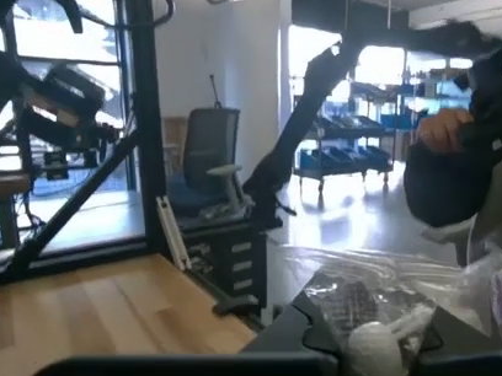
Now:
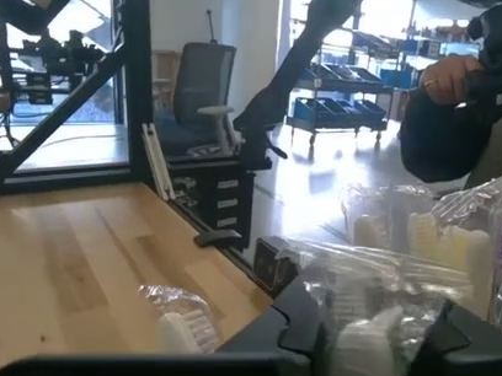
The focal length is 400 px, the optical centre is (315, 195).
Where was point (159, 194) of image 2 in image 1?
[176, 265]
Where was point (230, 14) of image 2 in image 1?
[232, 78]
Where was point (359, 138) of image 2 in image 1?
[367, 181]
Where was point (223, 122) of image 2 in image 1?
[232, 180]
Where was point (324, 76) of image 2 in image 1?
[326, 126]
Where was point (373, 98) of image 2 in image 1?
[376, 142]
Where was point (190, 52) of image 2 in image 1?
[196, 117]
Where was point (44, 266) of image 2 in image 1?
[70, 349]
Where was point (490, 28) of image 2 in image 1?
[474, 81]
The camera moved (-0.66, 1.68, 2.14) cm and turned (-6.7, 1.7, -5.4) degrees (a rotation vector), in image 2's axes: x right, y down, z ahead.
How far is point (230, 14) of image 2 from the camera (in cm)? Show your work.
In image 1: (232, 78)
Lens distortion: small
Corrected for the turn = (232, 78) rotated by (6.7, -1.7, 5.4) degrees = (230, 16)
Shift in y = 16 - 14 = 2 px, too small to triangulate
Depth by eye ≈ 413.2 cm
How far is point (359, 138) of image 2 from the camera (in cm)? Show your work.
In image 1: (367, 181)
Lens distortion: small
Corrected for the turn = (367, 181) rotated by (6.7, -1.7, 5.4) degrees = (359, 138)
Shift in x = 359 - 359 = 0 px, too small to triangulate
Depth by eye ≈ 514.8 cm
